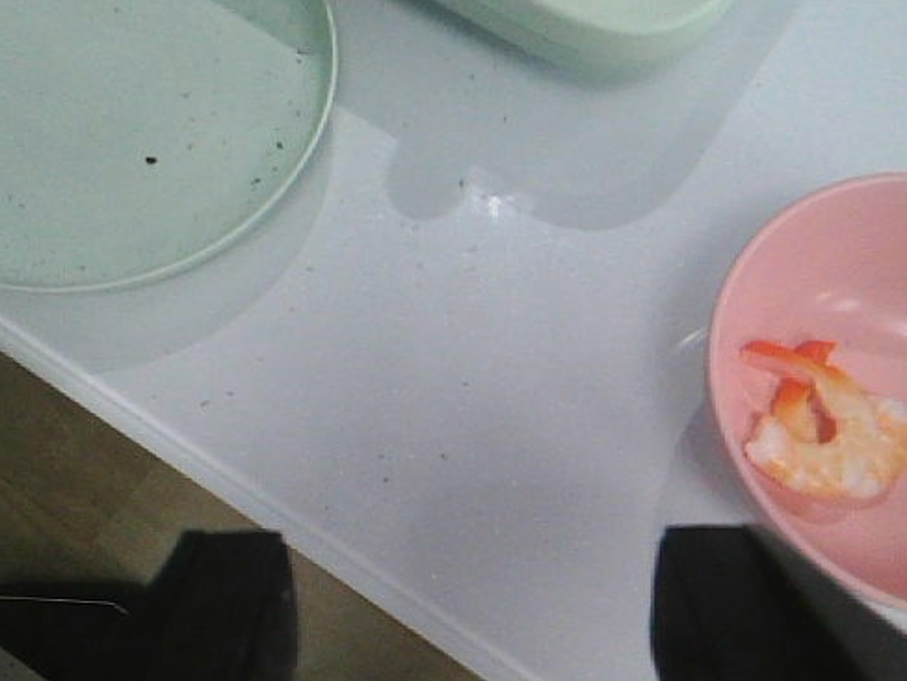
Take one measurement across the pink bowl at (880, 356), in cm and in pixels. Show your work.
Real size ≈ 12.8 cm
Edges: (880, 175), (880, 600)
Size in pixels = 600 − 175 = 425 px
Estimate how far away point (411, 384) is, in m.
0.324
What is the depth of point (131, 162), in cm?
34.4
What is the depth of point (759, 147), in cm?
36.1
